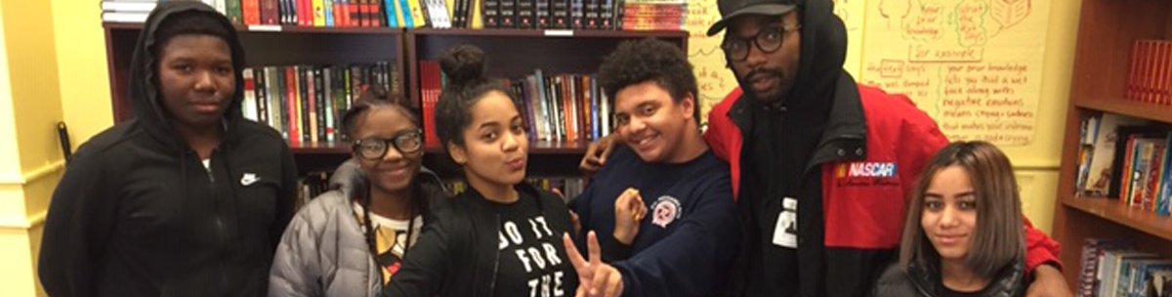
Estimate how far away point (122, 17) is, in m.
2.459
